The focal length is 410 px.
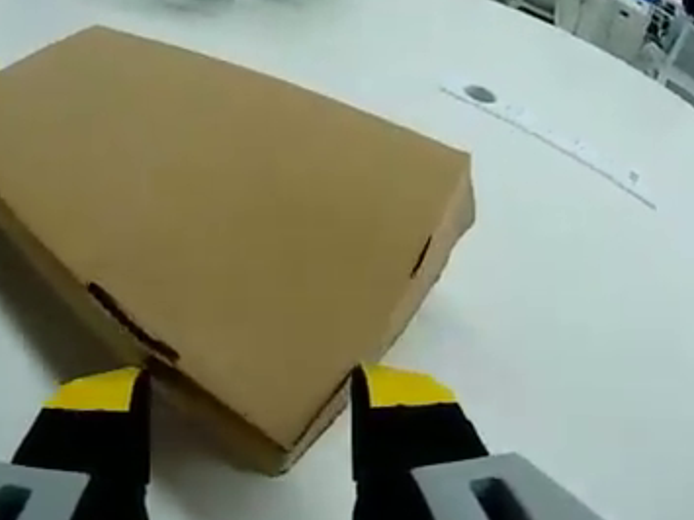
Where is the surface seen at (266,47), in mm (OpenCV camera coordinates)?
(-89, -254, 442)

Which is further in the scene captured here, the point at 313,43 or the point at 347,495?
the point at 313,43

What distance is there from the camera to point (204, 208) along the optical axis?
5.54 inches

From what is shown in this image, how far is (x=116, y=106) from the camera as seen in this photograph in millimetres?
168

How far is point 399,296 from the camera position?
0.13m

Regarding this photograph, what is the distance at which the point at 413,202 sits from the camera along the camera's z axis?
0.521 feet

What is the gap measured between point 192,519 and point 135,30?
0.57 metres

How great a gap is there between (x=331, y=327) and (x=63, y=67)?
0.720 ft

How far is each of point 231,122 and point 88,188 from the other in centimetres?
7.2

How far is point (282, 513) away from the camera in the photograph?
6.33 inches

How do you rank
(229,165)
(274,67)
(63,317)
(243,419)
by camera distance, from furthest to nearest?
1. (274,67)
2. (63,317)
3. (229,165)
4. (243,419)

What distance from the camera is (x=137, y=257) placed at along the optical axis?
4.85 inches

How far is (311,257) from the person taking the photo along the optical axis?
0.444ft

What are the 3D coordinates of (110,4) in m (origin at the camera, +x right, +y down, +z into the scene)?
(-0.392, -0.437, 0.523)

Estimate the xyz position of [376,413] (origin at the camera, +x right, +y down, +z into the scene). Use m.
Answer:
(0.008, 0.036, 0.093)

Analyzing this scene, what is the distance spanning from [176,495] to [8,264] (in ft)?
0.60

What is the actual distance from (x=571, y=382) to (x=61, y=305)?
31.0 cm

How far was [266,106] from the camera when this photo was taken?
187mm

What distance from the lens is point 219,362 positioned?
0.353 ft

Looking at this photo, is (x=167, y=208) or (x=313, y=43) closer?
(x=167, y=208)

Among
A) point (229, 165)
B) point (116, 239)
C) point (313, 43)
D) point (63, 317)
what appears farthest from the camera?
point (313, 43)

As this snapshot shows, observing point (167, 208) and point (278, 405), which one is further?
point (167, 208)

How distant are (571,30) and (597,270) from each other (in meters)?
2.62
